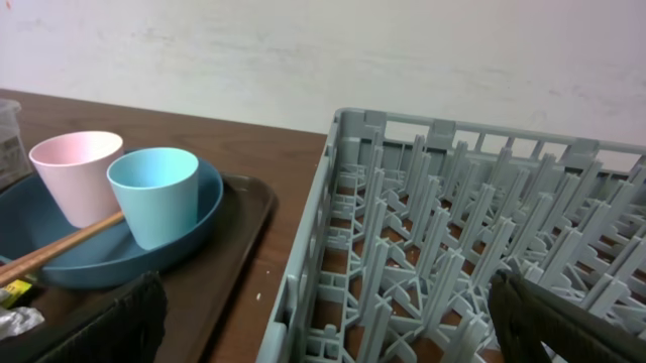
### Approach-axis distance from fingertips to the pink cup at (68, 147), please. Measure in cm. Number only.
24.3

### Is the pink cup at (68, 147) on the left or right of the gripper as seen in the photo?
left

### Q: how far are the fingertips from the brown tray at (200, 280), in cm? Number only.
24.2

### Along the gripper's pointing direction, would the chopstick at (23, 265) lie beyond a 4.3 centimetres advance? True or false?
true

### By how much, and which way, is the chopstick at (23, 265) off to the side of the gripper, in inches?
8.1 left

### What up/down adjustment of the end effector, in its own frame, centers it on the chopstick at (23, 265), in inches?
3.0 down

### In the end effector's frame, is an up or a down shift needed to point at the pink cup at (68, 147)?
down

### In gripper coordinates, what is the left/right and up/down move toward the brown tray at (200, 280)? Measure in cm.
11.2 left / 13.9 down

